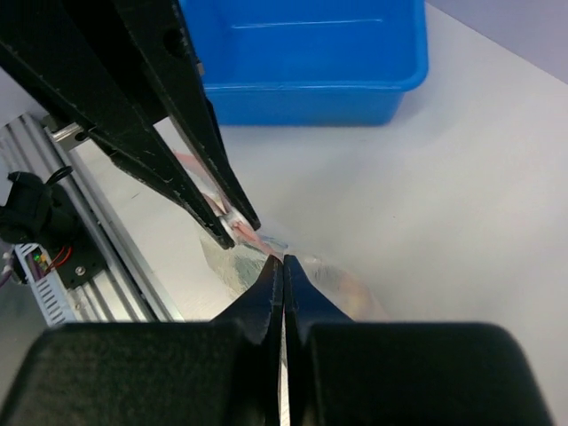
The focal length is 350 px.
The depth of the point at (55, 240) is 53.7 cm.
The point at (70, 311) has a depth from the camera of 52.3 cm.
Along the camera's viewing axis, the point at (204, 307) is 49.9 cm out.
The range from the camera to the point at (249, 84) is 48.5 cm.
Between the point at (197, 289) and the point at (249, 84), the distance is 30.4 cm.
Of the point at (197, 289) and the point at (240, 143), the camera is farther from the point at (240, 143).
